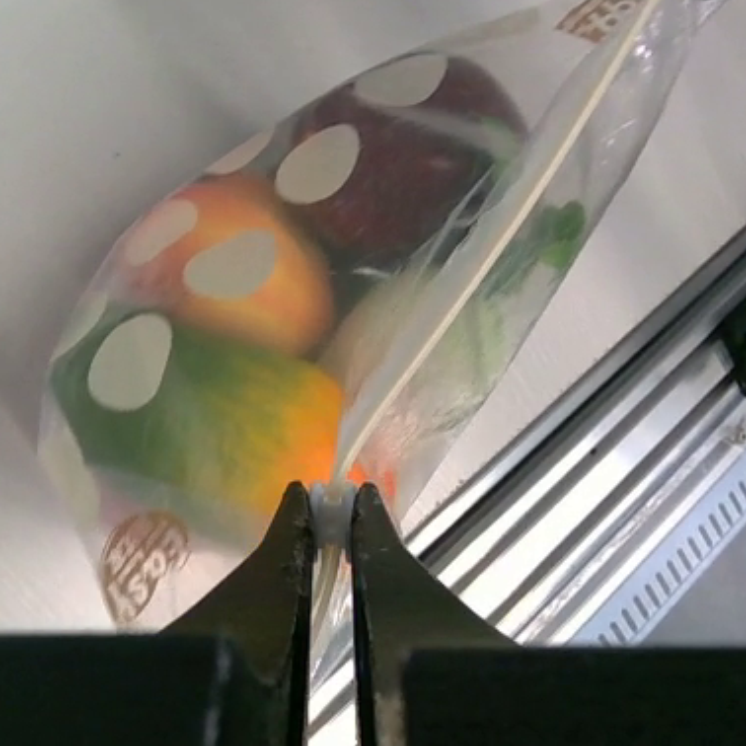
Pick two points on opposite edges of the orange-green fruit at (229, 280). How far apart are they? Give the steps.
Physical size ≈ 4.6 cm
Opposite edges: (180, 321), (297, 226)
Apparent size = sqrt((297 - 180)^2 + (321 - 226)^2) = 151 px
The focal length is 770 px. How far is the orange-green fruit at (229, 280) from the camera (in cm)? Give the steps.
Depth = focal length * physical size / apparent size = 770 * 4.6 / 151 = 23.5 cm
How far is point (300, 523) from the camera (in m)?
0.121
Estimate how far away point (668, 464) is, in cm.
47.5
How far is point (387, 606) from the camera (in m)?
0.087
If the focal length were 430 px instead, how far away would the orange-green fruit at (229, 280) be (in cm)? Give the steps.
Depth = focal length * physical size / apparent size = 430 * 4.6 / 151 = 13.1 cm
